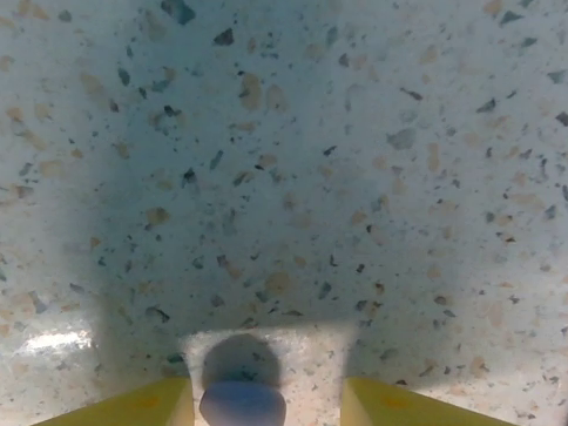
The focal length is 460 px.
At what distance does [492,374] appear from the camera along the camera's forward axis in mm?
97

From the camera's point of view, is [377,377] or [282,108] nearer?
[282,108]

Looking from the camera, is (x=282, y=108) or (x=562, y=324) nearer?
(x=282, y=108)

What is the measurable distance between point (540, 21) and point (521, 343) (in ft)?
0.198

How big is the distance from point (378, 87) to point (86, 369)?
7.4 cm

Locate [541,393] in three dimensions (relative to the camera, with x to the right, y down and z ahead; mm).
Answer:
(55, 39, 100)

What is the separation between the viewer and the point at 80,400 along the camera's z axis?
8.9 cm

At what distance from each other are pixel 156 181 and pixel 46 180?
18 millimetres

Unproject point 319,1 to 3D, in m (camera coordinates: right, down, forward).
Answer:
(0.005, -0.031, 0.069)

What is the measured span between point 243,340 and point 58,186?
0.044 m

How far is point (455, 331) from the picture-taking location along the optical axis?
9.2 centimetres

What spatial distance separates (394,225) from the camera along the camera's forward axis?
0.270ft

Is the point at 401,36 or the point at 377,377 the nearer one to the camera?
the point at 401,36

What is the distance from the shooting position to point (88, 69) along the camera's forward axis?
0.068m

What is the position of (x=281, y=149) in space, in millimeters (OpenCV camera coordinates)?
(-1, -10, 76)

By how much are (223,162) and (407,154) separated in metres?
0.031

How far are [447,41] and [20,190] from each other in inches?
2.84

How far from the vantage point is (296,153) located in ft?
0.249

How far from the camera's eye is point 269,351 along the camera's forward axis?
89mm

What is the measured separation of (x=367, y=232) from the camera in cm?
8.2

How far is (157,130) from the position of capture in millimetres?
73
